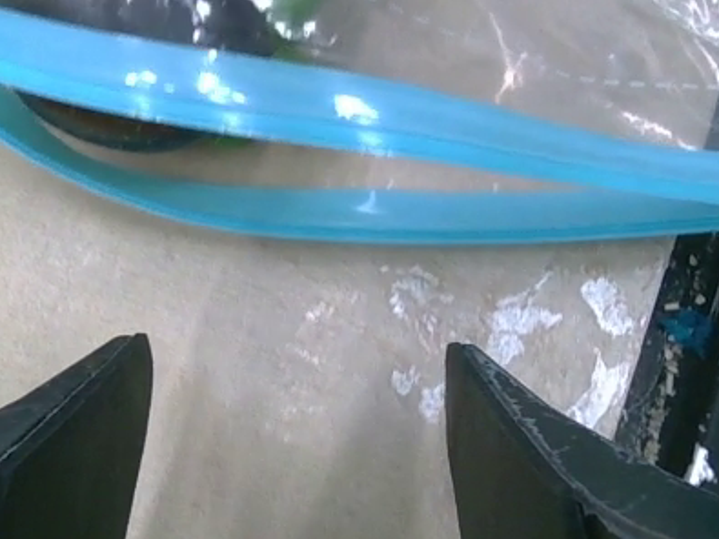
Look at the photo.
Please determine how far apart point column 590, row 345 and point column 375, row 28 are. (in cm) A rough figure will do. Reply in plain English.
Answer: Roughly 9 cm.
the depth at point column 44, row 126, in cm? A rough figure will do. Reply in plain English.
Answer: It's roughly 17 cm from the lens.
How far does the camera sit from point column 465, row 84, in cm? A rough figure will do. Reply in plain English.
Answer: The camera is 19 cm from point column 465, row 84.
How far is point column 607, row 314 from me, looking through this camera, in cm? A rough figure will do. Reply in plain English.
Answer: About 18 cm.
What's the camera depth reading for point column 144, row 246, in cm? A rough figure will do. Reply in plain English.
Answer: Close to 19 cm.
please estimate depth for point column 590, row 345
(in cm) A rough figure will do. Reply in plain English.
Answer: Close to 18 cm.
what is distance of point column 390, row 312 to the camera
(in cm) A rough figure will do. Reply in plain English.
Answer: Somewhere near 18 cm.
